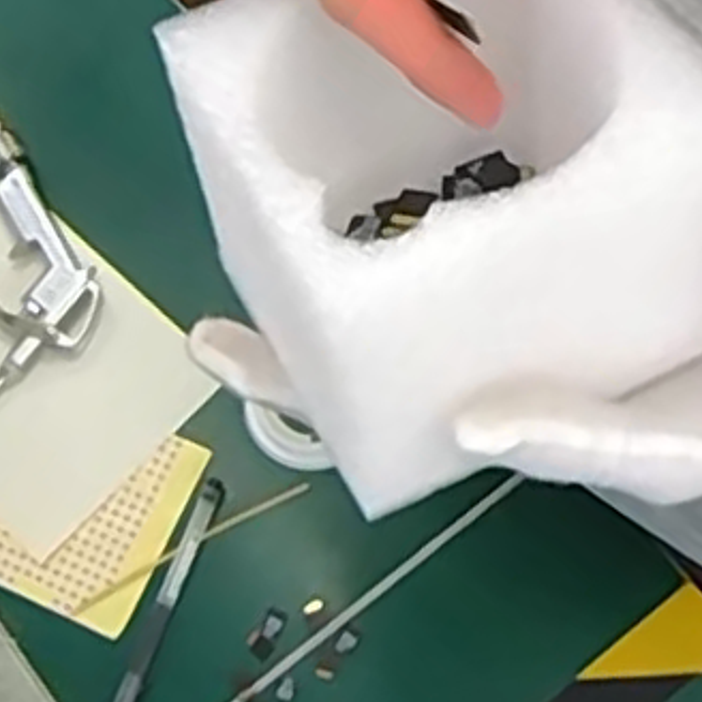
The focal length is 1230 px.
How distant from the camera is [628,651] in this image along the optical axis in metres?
0.64

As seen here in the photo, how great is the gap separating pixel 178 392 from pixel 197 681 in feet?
0.52

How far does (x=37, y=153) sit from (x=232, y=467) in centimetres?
24.5

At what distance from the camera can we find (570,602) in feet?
2.11

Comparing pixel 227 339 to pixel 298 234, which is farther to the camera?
pixel 227 339

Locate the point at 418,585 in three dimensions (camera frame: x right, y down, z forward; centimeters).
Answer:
(3.6, 12.6, 65.3)

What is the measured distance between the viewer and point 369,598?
65.3 centimetres

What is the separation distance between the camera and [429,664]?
63.9cm

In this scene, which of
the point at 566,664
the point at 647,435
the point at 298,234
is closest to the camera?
the point at 298,234

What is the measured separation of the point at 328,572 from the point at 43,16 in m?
0.41

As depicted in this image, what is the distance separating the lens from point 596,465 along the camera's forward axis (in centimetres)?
27.9

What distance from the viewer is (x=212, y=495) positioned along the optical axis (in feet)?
2.19

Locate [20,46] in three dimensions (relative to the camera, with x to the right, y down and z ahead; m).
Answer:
(-0.212, -0.195, 0.793)

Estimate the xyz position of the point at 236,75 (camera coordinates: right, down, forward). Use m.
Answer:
(-0.025, -0.061, 0.274)

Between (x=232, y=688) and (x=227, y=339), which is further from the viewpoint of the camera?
(x=232, y=688)

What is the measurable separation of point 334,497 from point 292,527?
28 mm

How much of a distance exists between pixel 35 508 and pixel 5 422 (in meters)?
0.05

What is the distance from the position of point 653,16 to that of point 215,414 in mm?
454

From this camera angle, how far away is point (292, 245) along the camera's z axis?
24.3cm

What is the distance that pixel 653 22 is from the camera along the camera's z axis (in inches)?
10.45

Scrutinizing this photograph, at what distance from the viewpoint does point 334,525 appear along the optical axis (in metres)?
0.66

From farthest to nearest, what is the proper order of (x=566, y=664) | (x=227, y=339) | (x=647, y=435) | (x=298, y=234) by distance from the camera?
1. (x=566, y=664)
2. (x=227, y=339)
3. (x=647, y=435)
4. (x=298, y=234)

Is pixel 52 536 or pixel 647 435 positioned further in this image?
pixel 52 536
